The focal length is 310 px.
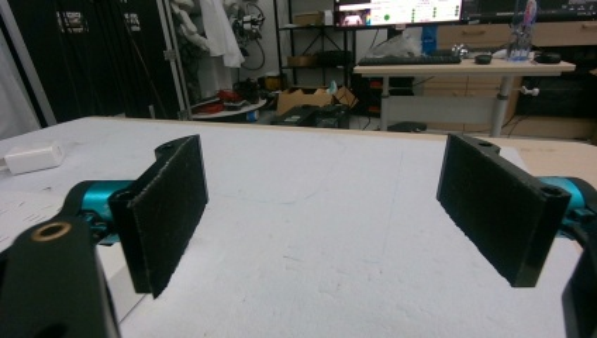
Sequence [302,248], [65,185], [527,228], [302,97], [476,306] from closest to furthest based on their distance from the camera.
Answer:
[527,228], [476,306], [302,248], [65,185], [302,97]

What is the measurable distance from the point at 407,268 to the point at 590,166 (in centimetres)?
30.1

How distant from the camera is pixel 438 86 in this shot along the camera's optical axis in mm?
2161

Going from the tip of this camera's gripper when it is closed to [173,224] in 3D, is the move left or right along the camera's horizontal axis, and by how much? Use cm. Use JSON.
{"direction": "left", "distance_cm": 4.2}

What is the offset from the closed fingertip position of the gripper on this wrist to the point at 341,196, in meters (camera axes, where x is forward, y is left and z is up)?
(0.174, -0.031, -0.020)

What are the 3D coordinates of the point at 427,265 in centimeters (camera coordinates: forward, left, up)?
(19.9, -8.4, -6.4)

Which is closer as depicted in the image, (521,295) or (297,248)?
(521,295)

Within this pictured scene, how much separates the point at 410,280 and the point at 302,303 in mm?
69

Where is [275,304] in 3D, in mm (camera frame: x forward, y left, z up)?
(178, 14, -80)

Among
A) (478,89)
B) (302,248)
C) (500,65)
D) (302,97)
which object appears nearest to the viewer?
(302,248)

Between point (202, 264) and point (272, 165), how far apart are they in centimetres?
16.7

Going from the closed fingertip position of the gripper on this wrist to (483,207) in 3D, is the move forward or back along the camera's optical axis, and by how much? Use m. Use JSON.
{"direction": "back", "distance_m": 0.024}

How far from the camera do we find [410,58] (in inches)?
55.89

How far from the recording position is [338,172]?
334mm

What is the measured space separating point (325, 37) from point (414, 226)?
11.011 ft

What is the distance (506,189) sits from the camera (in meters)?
0.079

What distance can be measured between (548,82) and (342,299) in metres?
2.530

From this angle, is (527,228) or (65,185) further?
(65,185)

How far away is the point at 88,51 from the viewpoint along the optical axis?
127.3 cm

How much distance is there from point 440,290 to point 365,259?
49 millimetres

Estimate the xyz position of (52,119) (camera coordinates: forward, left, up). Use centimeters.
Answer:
(160.4, 129.9, 26.0)

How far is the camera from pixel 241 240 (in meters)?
0.236

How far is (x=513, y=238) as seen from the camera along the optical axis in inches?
3.01

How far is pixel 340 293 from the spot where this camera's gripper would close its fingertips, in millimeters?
100

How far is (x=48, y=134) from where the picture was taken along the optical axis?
0.553 meters

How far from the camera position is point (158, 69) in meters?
2.299

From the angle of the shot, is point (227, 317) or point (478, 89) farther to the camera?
point (478, 89)
